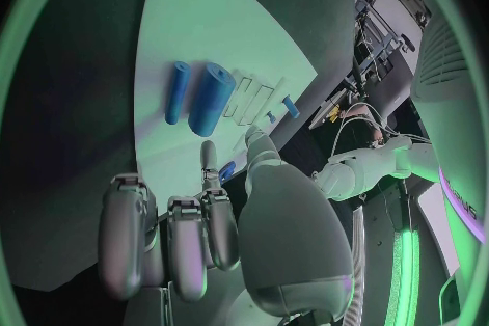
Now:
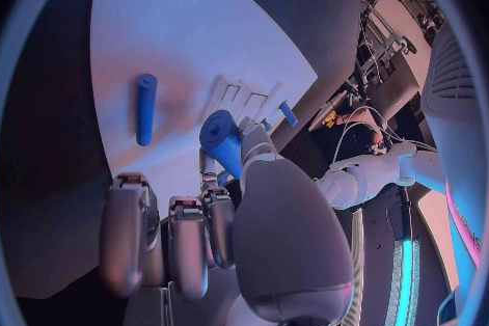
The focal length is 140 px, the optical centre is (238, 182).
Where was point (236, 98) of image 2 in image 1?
[248, 89]
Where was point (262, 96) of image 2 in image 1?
[269, 88]
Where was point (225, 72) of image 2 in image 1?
[240, 66]
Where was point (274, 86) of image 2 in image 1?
[279, 81]
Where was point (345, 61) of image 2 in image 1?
[342, 59]
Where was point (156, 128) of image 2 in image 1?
[181, 110]
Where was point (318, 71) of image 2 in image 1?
[317, 68]
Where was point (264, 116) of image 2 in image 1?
[269, 109]
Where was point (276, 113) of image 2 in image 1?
[280, 106]
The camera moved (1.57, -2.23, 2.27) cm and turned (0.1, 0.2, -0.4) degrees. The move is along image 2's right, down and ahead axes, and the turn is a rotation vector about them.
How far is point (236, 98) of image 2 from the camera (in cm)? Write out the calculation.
Same point in image 1: (248, 89)
Lens distortion: too large to triangulate
Estimated depth ≈ 14.5 cm
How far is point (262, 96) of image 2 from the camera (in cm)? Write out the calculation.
Same point in image 1: (269, 88)
Lens distortion: too large to triangulate
Estimated depth ≈ 16.1 cm
